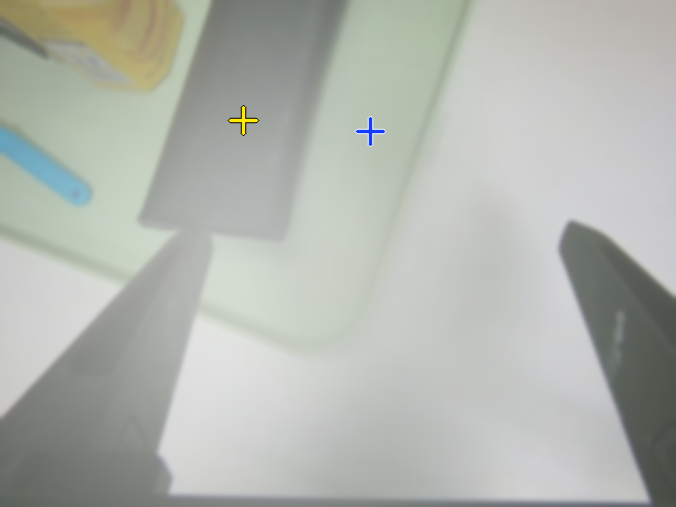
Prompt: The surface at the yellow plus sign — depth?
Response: 8.6 inches

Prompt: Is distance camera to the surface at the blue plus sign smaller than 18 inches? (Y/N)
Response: Y

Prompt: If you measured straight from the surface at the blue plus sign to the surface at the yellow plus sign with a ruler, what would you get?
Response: 2.6 inches

